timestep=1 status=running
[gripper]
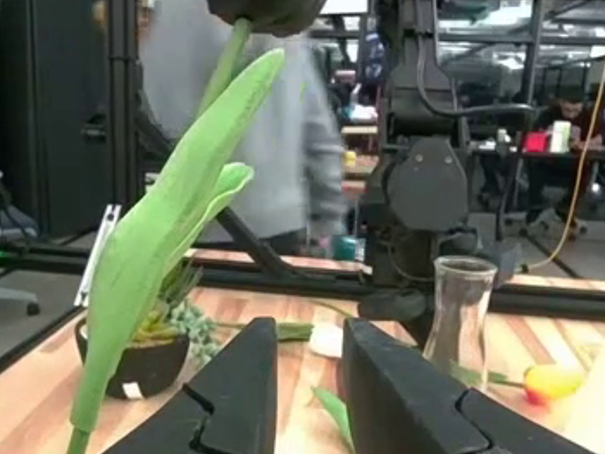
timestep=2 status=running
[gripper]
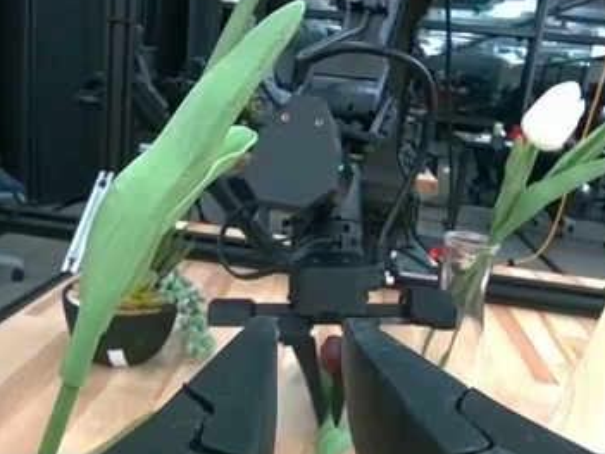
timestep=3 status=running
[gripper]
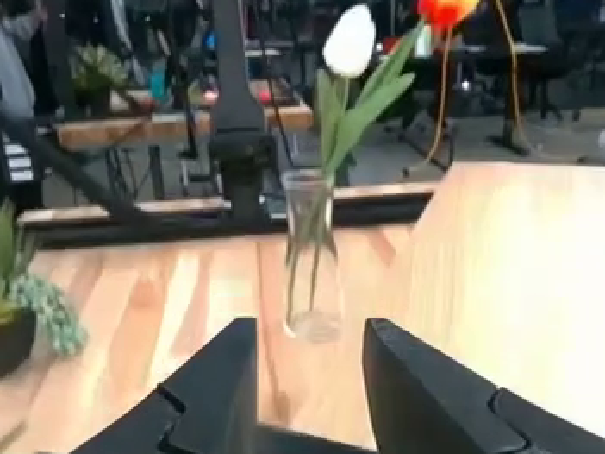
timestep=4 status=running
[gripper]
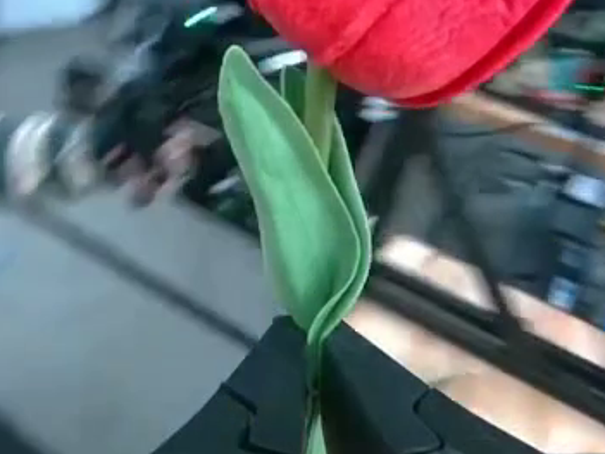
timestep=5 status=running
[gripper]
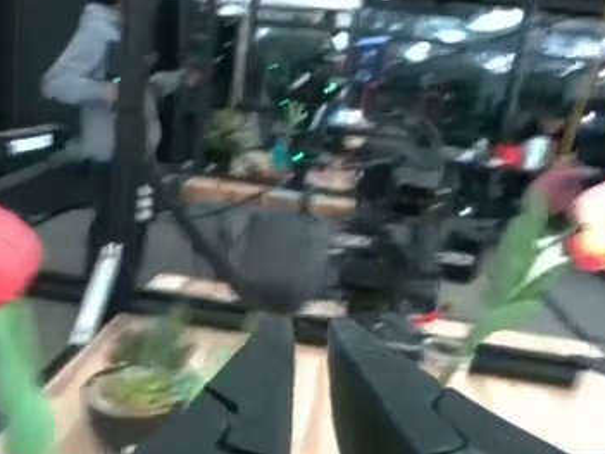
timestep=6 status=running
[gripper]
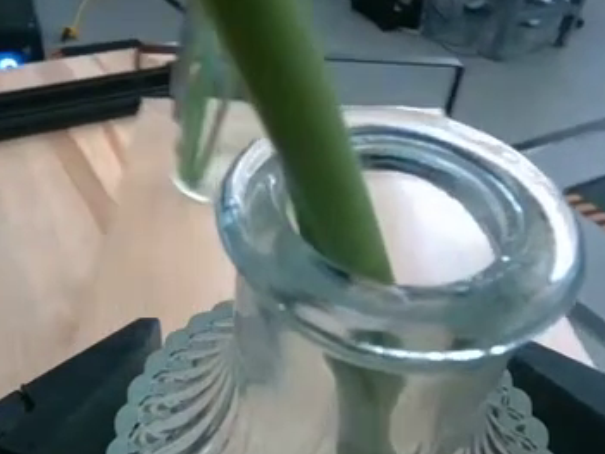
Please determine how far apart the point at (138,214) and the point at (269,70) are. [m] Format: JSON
{"answer_m": 0.21}
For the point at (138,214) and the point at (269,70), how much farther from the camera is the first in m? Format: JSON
{"answer_m": 0.20}
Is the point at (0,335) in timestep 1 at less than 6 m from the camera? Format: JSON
{"answer": true}
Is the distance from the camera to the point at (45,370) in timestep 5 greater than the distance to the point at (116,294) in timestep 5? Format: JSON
{"answer": false}
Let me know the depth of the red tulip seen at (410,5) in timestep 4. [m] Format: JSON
{"answer_m": 0.09}
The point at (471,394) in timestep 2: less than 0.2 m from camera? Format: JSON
{"answer": true}
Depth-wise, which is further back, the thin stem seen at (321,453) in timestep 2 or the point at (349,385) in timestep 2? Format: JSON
{"answer": "thin stem seen at (321,453) in timestep 2"}
